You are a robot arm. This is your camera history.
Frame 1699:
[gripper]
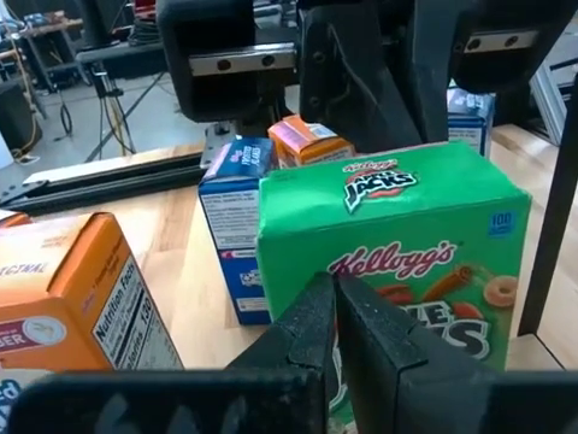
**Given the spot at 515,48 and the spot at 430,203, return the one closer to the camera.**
Of the spot at 515,48 and the spot at 430,203, the shallower in depth is the spot at 430,203.

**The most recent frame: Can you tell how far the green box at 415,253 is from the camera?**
The camera is separated from the green box at 415,253 by 103 millimetres.

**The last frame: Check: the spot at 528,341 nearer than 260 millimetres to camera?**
yes

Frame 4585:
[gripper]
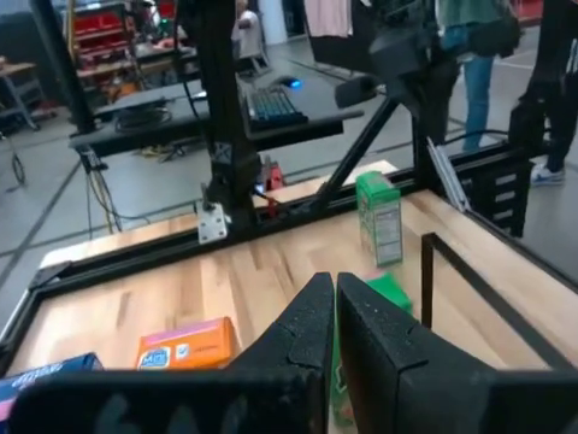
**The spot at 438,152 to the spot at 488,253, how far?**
A string stretched from the spot at 438,152 to the spot at 488,253 would measure 225 millimetres.

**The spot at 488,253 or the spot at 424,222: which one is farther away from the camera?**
Of the two, the spot at 488,253 and the spot at 424,222, the farther is the spot at 424,222.

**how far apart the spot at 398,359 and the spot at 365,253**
The actual distance between the spot at 398,359 and the spot at 365,253 is close to 569 millimetres.

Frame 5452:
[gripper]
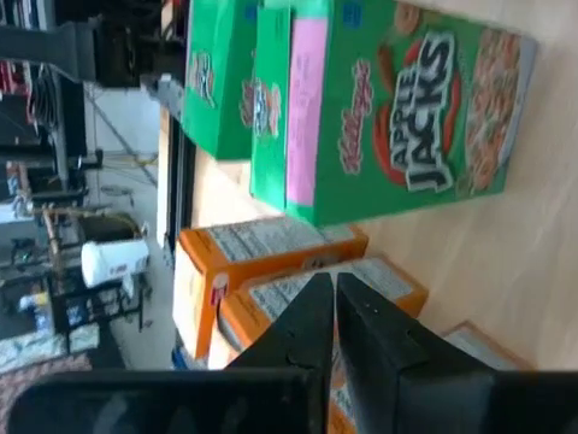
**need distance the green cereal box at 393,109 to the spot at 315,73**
The distance of the green cereal box at 393,109 from the spot at 315,73 is about 33 millimetres.

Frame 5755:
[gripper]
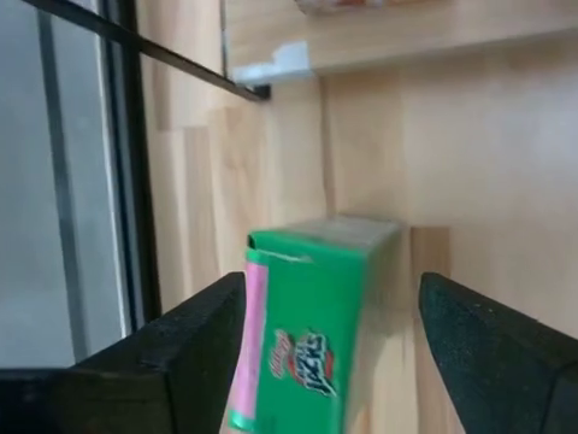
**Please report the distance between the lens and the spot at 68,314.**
From the viewpoint of this photo, the spot at 68,314 is 344 millimetres away.

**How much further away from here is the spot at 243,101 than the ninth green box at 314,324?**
The depth of the spot at 243,101 minus the depth of the ninth green box at 314,324 comes out to 140 millimetres.

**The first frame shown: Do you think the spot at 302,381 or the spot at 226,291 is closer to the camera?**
Comparing the spot at 302,381 and the spot at 226,291, the smaller distance from the camera belongs to the spot at 302,381.

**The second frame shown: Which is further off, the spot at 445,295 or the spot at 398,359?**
Comparing how far the spot at 445,295 and the spot at 398,359 are from the camera, the farther is the spot at 445,295.

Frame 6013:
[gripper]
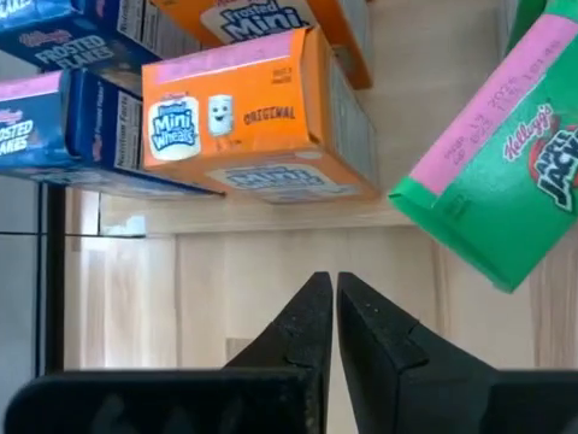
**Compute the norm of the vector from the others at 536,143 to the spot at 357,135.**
The straight-line distance between the others at 536,143 and the spot at 357,135 is 92 millimetres.

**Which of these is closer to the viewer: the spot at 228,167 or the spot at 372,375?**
Looking at the spot at 228,167 and the spot at 372,375, what sits nearer the lens is the spot at 372,375.

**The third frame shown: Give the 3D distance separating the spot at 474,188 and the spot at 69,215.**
The real-world distance between the spot at 474,188 and the spot at 69,215 is approximately 5361 millimetres.

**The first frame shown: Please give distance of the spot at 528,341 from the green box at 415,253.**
The distance from the spot at 528,341 to the green box at 415,253 is 142 millimetres.

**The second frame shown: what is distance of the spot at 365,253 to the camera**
The z-distance from the camera to the spot at 365,253 is 619 millimetres.

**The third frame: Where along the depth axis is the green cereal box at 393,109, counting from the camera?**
Relative to the camera, the green cereal box at 393,109 sits at a depth of 129 millimetres.

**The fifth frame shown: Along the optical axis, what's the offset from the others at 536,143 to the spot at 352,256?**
The additional distance from the camera to the spot at 352,256, beyond the others at 536,143, is 184 millimetres.

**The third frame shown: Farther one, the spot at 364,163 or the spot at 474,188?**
Seen from the camera, of the spot at 364,163 and the spot at 474,188 the further one is the spot at 474,188.

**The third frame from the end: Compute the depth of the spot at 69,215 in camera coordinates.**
The z-distance from the camera to the spot at 69,215 is 4781 millimetres.

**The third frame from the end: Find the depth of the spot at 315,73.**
The range from the camera to the spot at 315,73 is 111 millimetres.

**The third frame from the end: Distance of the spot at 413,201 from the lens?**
The spot at 413,201 has a depth from the camera of 162 millimetres.

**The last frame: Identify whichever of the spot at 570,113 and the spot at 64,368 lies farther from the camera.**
Between the spot at 570,113 and the spot at 64,368, the object deeper in the scene is the spot at 64,368.

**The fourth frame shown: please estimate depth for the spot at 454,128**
Along the camera's viewing axis, the spot at 454,128 is 214 millimetres out.

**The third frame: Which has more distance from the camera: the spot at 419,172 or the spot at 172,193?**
Of the two, the spot at 172,193 and the spot at 419,172, the farther is the spot at 172,193.

